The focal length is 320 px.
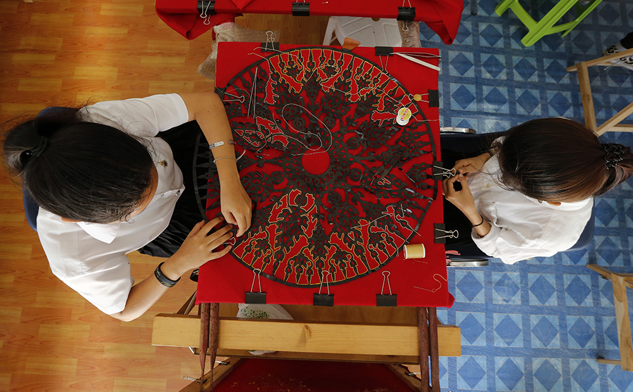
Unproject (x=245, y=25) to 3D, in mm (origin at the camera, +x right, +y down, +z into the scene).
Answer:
(-446, -1081, 2055)

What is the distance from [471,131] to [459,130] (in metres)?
0.06

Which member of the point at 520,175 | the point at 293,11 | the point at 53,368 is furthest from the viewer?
the point at 53,368

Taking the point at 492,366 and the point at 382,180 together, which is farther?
the point at 492,366

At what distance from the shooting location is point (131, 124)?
1.03 metres

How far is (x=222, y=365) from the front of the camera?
1281mm

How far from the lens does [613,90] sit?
220 cm

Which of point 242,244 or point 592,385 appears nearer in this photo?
point 242,244

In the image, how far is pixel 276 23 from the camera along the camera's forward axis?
206 centimetres

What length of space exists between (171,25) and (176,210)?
74cm

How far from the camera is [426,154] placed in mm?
1136

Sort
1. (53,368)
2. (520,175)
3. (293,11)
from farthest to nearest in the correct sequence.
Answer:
(53,368) > (293,11) > (520,175)

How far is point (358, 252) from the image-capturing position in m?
1.06

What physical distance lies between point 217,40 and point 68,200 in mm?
895

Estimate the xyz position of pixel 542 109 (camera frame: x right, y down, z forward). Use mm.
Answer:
(1505, -573, 2160)

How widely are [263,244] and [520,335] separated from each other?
1.78 metres

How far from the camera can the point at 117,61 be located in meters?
2.08

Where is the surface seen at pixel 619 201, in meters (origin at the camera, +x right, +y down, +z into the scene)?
(1.92, 0.04, 2.06)

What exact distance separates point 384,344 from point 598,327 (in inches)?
68.9

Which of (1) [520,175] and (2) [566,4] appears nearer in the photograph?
(1) [520,175]

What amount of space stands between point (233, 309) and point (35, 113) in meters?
1.83

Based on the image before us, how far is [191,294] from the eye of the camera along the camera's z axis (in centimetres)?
192

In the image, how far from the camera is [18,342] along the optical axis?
1853 millimetres
